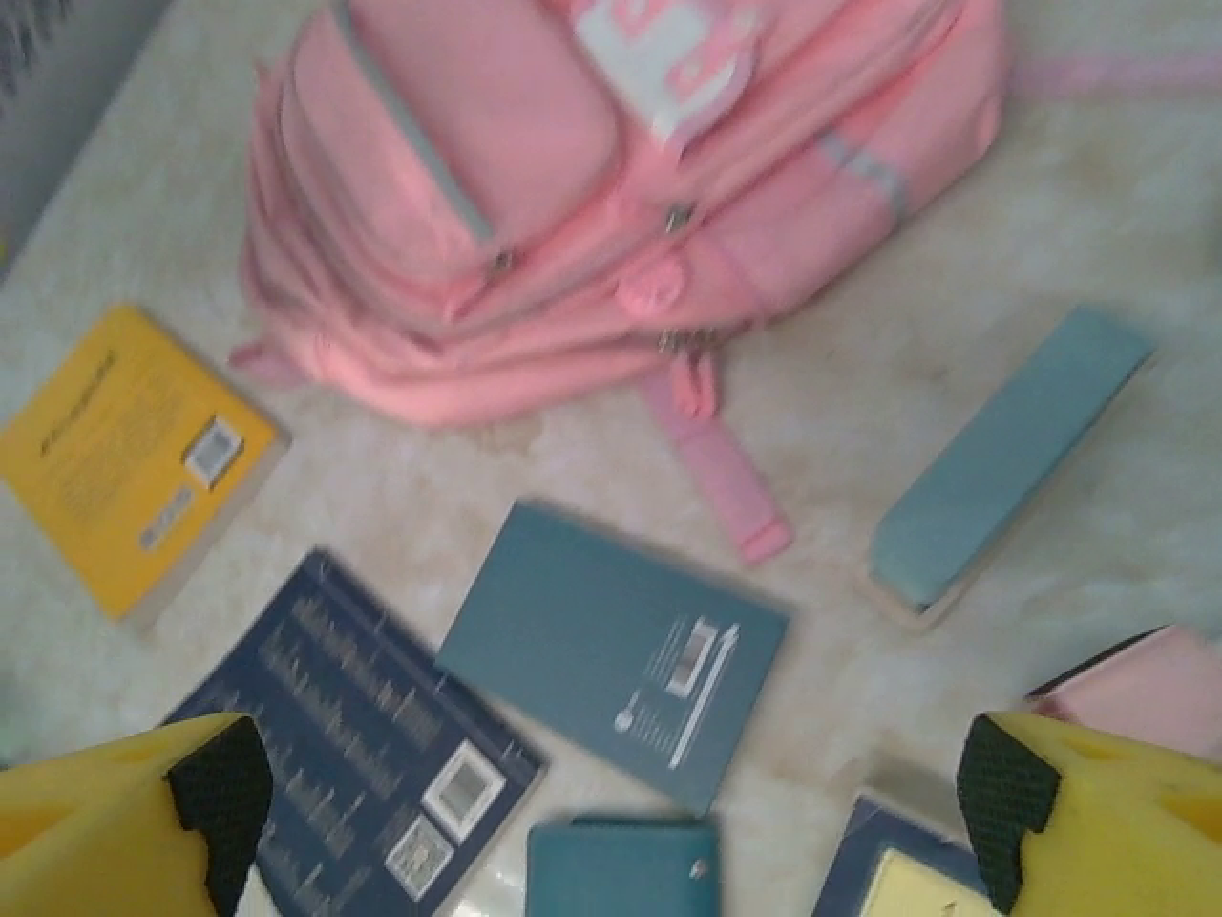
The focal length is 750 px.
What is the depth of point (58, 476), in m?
0.494
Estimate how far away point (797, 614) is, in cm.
33.8
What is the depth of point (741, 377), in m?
0.385
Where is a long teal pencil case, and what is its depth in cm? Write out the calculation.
Position in the image: (1009, 459)
Endpoints: (963, 426), (1039, 487)
Apparent size = √((1039 − 963)² + (487 − 426)²) = 97 px
Real size ≈ 3.4 cm
Depth = focal length × real size / apparent size = 750 × 3.4 / 97 = 26.3 cm
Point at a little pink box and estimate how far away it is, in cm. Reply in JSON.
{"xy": [1146, 694], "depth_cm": 24.3}
